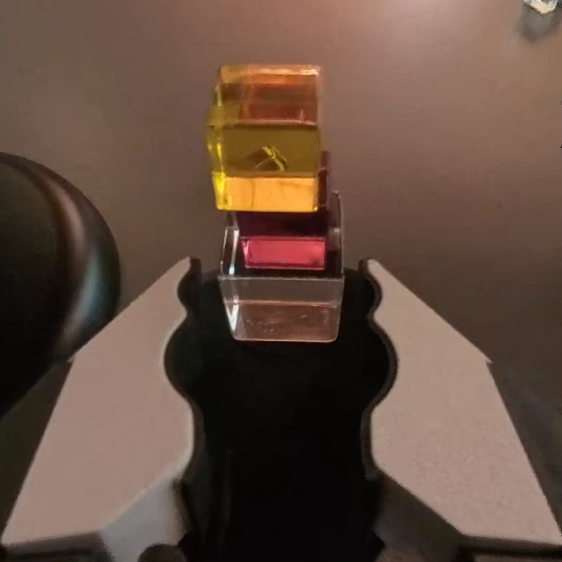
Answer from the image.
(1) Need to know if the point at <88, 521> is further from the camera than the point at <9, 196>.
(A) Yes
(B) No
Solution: B
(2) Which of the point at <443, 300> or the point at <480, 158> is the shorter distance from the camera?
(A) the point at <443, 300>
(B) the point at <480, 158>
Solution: A
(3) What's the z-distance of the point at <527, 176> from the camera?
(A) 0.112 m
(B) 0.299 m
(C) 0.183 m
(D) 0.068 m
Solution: B
